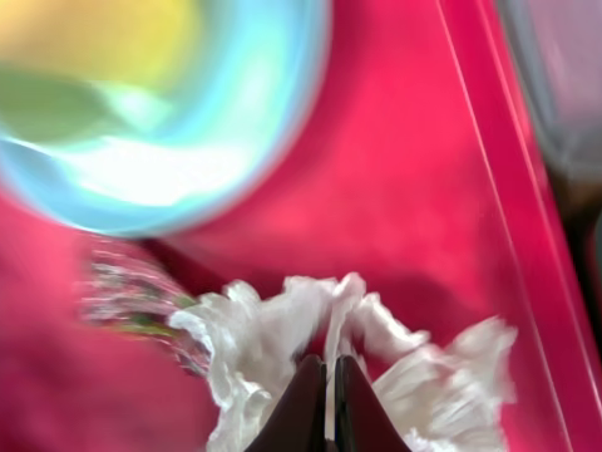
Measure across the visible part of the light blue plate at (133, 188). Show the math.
Physical span ≈ 15.6 cm
Edges: (29, 205), (326, 49)
Span in the image = √((326 − 29)² + (205 − 49)²) = 335 px
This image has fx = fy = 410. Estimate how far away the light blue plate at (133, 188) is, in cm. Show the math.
Distance = focal length × physical span ÷ span in the image = 410 × 15.6 ÷ 335 = 19.1 cm
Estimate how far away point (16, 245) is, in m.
0.219
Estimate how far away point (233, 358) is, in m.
0.145
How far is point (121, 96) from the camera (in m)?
0.169
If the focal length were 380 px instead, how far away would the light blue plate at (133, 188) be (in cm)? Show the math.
Distance = focal length × physical span ÷ span in the image = 380 × 15.6 ÷ 335 = 17.7 cm
